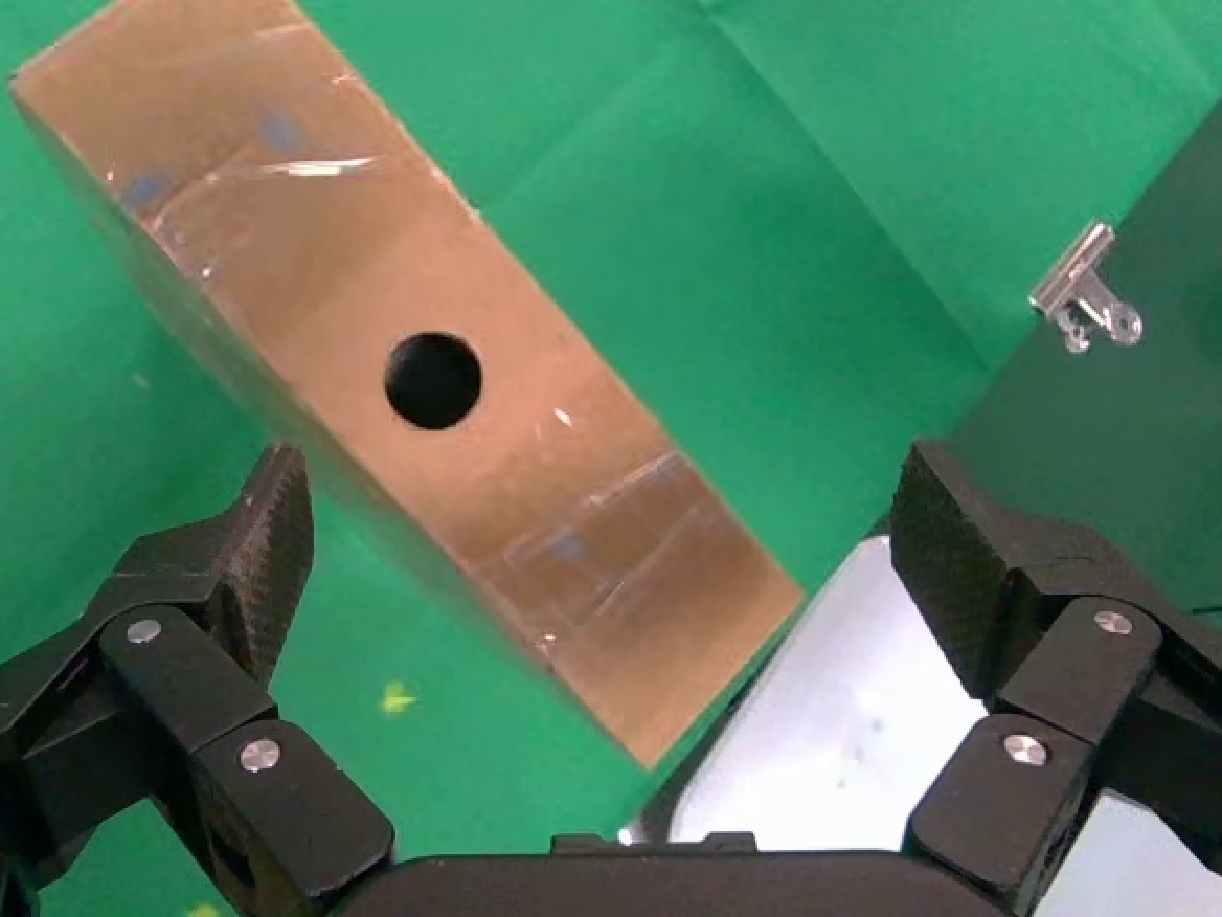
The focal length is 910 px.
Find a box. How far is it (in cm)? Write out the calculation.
Pixel: (321, 266)
Endpoints: (101, 12), (703, 709)
Span in pixels = √((703 - 101)² + (709 - 12)²) = 921 px
True span ≈ 18.5 cm
Distance from the camera = focal length × true span / span in pixels = 910 × 18.5 / 921 = 18.3 cm
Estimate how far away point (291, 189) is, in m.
0.178
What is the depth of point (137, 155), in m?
0.171
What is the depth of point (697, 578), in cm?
19.8
